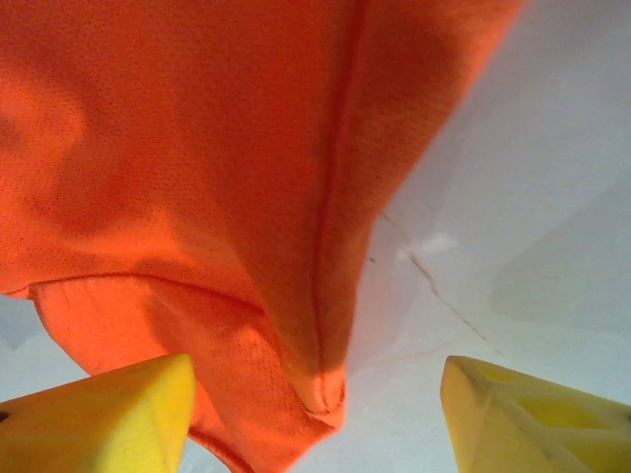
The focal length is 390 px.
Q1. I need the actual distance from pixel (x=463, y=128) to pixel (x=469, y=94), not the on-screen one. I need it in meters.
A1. 0.007 meters

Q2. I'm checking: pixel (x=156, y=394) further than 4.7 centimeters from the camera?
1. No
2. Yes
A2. 2

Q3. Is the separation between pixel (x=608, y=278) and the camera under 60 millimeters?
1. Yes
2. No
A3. 2

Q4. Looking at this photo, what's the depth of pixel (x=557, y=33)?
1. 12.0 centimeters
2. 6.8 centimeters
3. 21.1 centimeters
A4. 2

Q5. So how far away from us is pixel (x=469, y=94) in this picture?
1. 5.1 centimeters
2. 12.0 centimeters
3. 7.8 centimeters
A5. 3

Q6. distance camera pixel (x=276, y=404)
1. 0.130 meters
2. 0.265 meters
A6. 1

